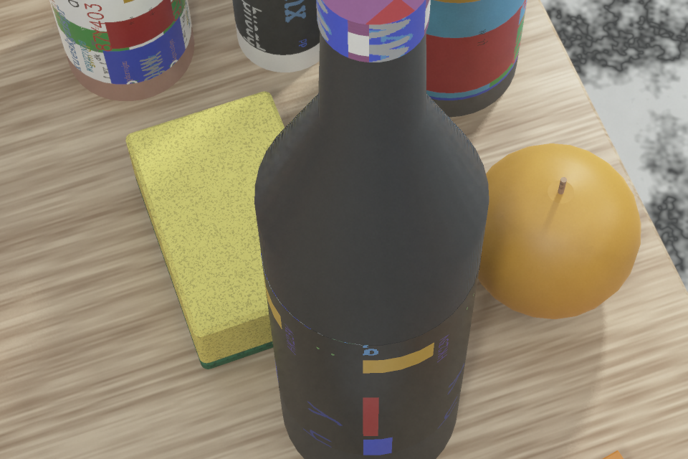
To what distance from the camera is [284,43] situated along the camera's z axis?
2.358 feet

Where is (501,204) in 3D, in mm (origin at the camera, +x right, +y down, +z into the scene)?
(65, -10, 634)

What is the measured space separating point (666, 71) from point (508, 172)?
95.2 centimetres

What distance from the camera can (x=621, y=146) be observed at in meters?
1.509

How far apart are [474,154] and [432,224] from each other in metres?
0.036

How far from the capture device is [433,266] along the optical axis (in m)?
0.478

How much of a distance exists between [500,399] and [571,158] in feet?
0.356

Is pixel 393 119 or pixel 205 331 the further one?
pixel 205 331

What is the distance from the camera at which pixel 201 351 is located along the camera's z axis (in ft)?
2.138

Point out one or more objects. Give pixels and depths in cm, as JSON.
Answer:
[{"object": "bottle", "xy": [371, 244], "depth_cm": 46.5}]

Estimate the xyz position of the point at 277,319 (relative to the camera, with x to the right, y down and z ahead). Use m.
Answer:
(-0.023, 0.032, 0.539)

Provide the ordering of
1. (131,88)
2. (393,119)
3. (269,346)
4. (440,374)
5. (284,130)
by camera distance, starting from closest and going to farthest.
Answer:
(393,119) → (284,130) → (440,374) → (269,346) → (131,88)

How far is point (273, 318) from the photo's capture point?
0.547 metres

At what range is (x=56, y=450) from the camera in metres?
0.654

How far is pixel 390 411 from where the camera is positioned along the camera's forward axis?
0.568 meters

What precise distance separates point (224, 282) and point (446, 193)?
0.656 feet

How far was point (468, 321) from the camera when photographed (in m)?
0.549

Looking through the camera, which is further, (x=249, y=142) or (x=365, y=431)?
(x=249, y=142)
